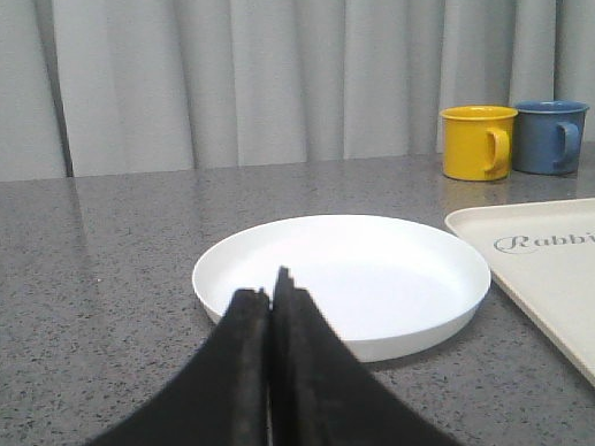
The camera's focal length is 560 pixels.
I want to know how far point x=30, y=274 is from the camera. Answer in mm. 427 millimetres
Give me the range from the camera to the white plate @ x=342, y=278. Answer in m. 0.393 metres
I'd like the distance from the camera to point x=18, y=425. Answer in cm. 26.2 centimetres
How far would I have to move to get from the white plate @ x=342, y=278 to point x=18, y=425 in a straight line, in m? 0.214 metres
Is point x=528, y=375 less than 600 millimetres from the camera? Yes
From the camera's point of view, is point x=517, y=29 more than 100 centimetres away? No
